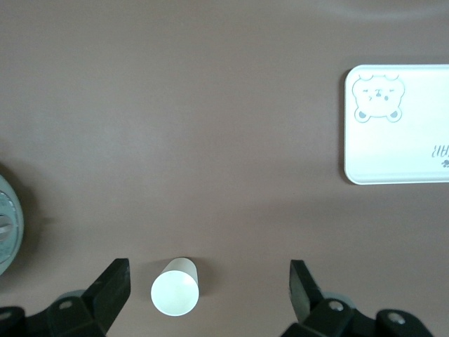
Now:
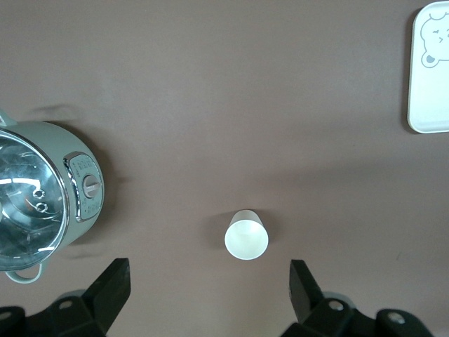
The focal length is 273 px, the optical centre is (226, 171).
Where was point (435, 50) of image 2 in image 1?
[366, 107]
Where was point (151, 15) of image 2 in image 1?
[92, 54]
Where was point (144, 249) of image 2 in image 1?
hidden
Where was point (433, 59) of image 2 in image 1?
[365, 115]
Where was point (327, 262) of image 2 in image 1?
[268, 317]
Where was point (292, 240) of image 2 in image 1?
[231, 292]
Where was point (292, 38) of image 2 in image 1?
[233, 85]
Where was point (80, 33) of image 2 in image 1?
[14, 64]
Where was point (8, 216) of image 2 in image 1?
out of view
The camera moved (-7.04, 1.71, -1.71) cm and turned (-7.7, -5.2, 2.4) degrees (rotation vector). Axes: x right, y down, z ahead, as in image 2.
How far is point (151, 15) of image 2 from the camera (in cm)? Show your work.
Match in image 1: (92, 54)
Lens distortion: small
With the camera's turn undone = (92, 54) rotated by (7.7, 5.2, -2.4) degrees = (108, 19)
Disparity in x = 108 - 151 = -43 px
Pixels from centre = 108 - 226 = -118 px
Depth = (focal length · move right - pixels from centre · move ahead) / disparity = (273 · (-7.04) - (-118) · (-1.71)) / (-43) = (-1921.92 - 201.78) / (-43) = -2123.7 / (-43) = 49.4 cm
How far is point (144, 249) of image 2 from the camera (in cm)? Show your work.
Match in image 1: hidden, so can't triangulate
Estimated depth ≈ 58.5 cm
